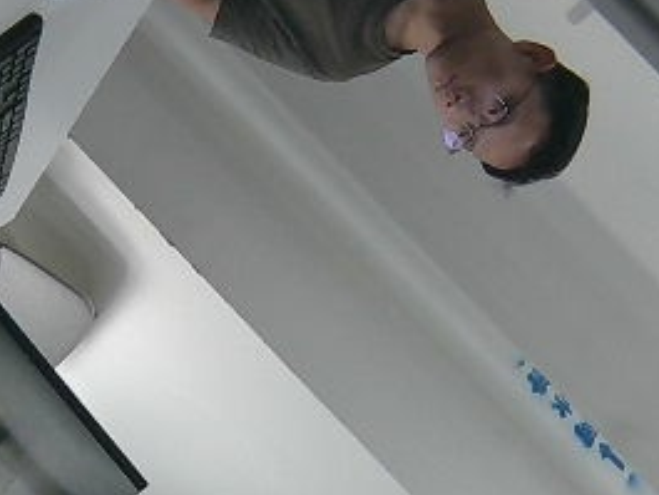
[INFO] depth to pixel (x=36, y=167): 173 centimeters.
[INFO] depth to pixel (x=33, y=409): 108 centimeters.
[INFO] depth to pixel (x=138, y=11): 153 centimeters.
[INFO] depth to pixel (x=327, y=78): 199 centimeters.
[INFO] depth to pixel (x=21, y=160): 163 centimeters.
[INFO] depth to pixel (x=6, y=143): 144 centimeters.
